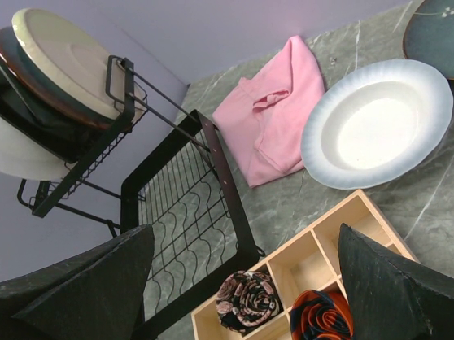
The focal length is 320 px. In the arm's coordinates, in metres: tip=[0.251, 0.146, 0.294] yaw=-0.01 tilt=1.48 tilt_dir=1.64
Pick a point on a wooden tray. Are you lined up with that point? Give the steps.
Wooden tray: at (306, 263)
Where the gripper would land, going straight down: (424, 326)
Error right in the picture ≈ -0.129 m
Error up in the picture ≈ 0.094 m
Picture right, in the arm's axes = (cos(yaw), sin(yaw)) = (cos(-0.01), sin(-0.01)) = (1.000, -0.010)
Picture up, in the arm's axes = (-sin(yaw), cos(yaw)) = (0.010, 1.000)
Move = error right × picture right + error up × picture up = -0.129 × (1.000, -0.010) + 0.094 × (0.010, 1.000) = (-0.128, 0.095) m
Target = tip + move = (0.251, 0.146) + (-0.128, 0.095) = (0.123, 0.241) m
Distance to move = √((-0.128)² + 0.095²) = 0.159 m
Lined up (within 0.02 m)? 0.159 ≥ 0.02, so no
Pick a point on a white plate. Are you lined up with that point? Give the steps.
White plate: at (383, 117)
Where the gripper would land, going straight down: (424, 326)
Error right in the picture ≈ 0.022 m (as if seen from straight overhead; perspective puts the point's pixel left of the landing spot)
Error up in the picture ≈ 0.273 m
Picture right, in the arm's axes = (cos(yaw), sin(yaw)) = (cos(-0.01), sin(-0.01)) = (1.000, -0.010)
Picture up, in the arm's axes = (-sin(yaw), cos(yaw)) = (0.010, 1.000)
Move = error right × picture right + error up × picture up = 0.022 × (1.000, -0.010) + 0.273 × (0.010, 1.000) = (0.025, 0.273) m
Target = tip + move = (0.251, 0.146) + (0.025, 0.273) = (0.276, 0.419) m
Distance to move = √(0.025² + 0.273²) = 0.274 m
Lined up (within 0.02 m)? 0.274 ≥ 0.02, so no
